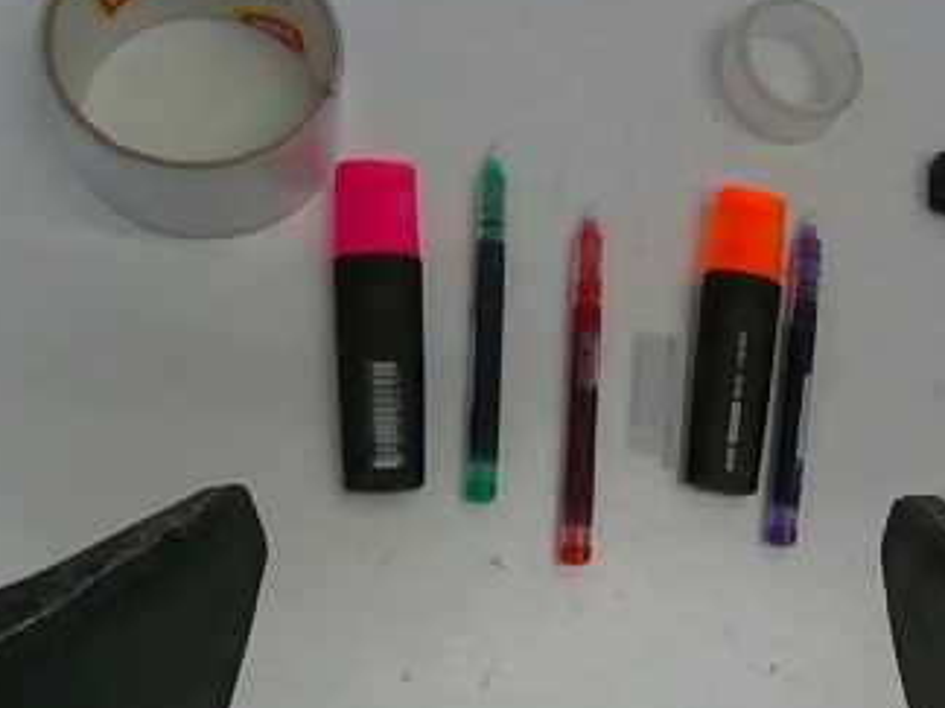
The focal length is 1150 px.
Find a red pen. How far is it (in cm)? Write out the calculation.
Location: (578, 388)
Opposite edges: (575, 564), (589, 217)
Apparent span = sqrt((589 - 575)**2 + (564 - 217)**2) = 347 px
Physical span ~ 11.6 cm
Depth = focal length * physical span / apparent span = 1150 * 11.6 / 347 = 38.4 cm
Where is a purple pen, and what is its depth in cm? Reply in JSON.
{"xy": [791, 380], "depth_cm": 38.7}
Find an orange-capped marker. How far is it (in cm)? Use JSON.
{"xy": [733, 336], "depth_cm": 37.7}
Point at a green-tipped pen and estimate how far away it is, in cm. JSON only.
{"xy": [485, 327], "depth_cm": 36.5}
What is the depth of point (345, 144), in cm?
37.9
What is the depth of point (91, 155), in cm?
32.0
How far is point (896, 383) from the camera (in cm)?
40.5
